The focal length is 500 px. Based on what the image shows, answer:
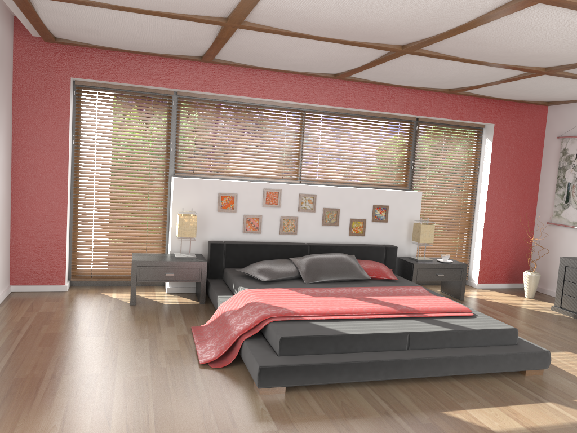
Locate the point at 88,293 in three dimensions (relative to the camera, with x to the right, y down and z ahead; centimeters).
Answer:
(-200, 77, 499)

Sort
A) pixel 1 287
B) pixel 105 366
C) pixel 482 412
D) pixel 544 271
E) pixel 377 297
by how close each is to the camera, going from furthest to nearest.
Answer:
pixel 544 271
pixel 1 287
pixel 377 297
pixel 105 366
pixel 482 412

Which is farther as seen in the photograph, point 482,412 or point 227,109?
point 227,109

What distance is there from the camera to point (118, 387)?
300 centimetres

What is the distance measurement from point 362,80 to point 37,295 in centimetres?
393

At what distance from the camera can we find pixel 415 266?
5.53 m

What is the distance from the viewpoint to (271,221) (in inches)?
215

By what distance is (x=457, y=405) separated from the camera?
3.06 meters

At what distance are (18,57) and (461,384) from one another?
4.70 metres

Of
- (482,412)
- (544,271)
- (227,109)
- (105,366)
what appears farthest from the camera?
(544,271)

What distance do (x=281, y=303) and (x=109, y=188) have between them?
2.48 metres

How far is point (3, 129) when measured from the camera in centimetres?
442

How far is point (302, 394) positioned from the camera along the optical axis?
3068 millimetres

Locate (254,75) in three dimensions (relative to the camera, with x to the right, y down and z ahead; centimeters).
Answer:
(-36, -150, 532)

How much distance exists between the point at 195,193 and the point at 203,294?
3.45 ft

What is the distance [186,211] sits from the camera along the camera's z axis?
5.04 meters

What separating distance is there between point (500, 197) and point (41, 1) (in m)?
5.47

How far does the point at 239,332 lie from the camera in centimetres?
345

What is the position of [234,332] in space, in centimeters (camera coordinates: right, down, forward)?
(-38, 81, 349)

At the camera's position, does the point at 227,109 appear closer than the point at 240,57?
No

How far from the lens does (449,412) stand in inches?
116

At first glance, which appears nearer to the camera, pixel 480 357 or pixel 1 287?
pixel 480 357

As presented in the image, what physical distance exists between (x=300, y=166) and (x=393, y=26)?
2.72 meters
